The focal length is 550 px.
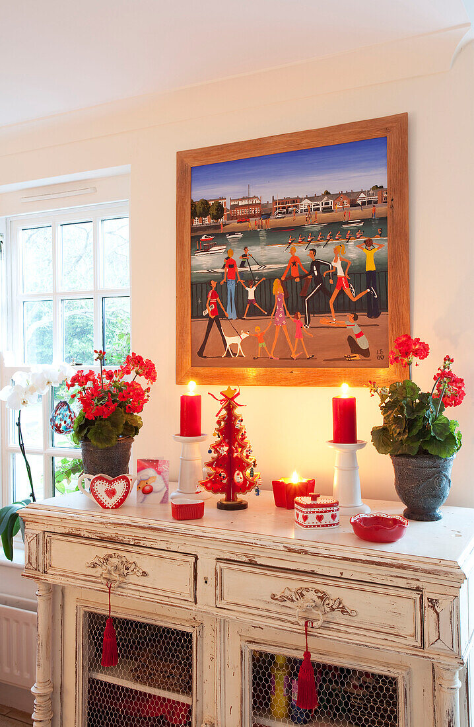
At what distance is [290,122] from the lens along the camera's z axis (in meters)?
1.77

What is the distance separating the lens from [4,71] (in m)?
1.77

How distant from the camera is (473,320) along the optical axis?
1.54 m

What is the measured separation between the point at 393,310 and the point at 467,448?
440 millimetres

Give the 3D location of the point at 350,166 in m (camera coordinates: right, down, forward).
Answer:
(0.34, -0.60, 1.68)

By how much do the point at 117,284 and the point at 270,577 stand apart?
1.38 metres

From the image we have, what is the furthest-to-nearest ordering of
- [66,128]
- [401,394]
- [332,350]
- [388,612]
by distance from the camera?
[66,128] > [332,350] > [401,394] > [388,612]

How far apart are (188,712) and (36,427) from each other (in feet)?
4.45

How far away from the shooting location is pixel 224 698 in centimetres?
142

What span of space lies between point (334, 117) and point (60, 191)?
1175 mm

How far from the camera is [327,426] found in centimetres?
172

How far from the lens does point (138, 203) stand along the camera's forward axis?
79.5 inches

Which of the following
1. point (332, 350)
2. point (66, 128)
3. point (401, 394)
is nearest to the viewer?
point (401, 394)

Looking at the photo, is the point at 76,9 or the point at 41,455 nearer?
the point at 76,9

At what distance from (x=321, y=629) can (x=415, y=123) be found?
139 cm

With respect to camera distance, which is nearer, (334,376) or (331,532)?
(331,532)

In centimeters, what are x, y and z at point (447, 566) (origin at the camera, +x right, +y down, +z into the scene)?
(43, 41, 112)

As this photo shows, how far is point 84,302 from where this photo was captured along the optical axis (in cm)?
232

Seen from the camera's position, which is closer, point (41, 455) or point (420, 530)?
point (420, 530)

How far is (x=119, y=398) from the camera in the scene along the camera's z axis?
1640 mm

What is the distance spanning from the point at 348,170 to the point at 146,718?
169 cm

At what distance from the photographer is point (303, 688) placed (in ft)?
4.05

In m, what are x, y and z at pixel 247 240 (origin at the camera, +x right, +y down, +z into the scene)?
(0.03, -0.40, 1.81)
